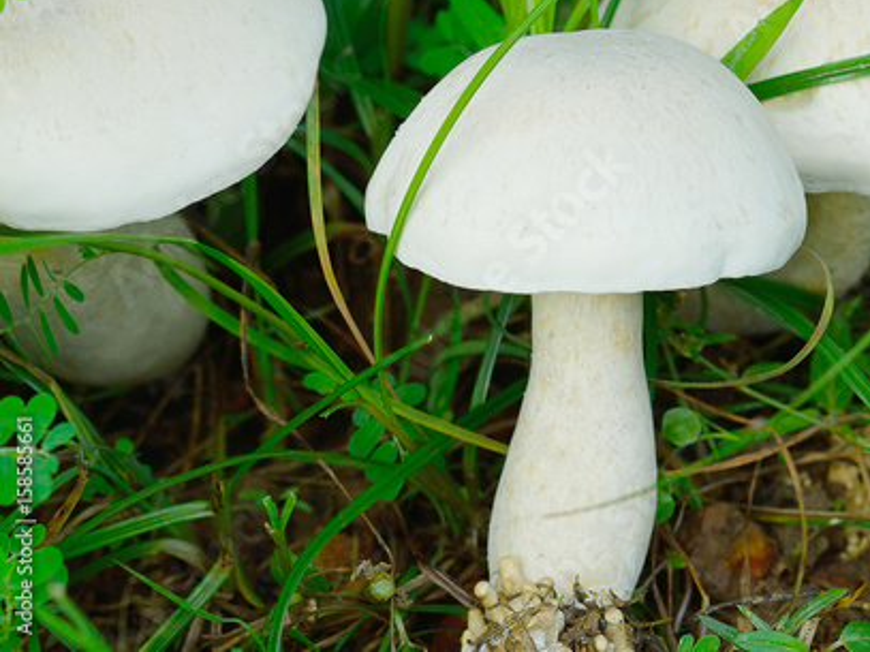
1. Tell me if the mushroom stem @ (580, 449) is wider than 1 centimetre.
yes
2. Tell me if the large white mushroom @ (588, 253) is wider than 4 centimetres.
yes
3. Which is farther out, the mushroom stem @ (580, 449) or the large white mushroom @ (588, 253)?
My answer is the mushroom stem.
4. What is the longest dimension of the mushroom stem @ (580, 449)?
I'd say 5.2 centimetres.
